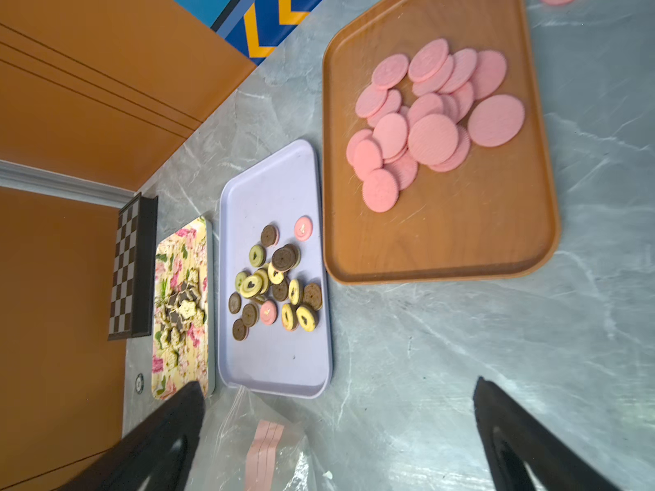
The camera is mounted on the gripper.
1. Is pixel [151, 83] at a shallower depth than pixel [342, 176]? Return a boolean.
False
2. What's the distance from my viewpoint to the cookies at [282, 259]? In centimeters, please. Tell me briefly.
36.1 cm from the camera.
3. Camera-to-pixel [261, 62] range? In centimeters, please. Tell me briefly.
The depth is 49.3 cm.
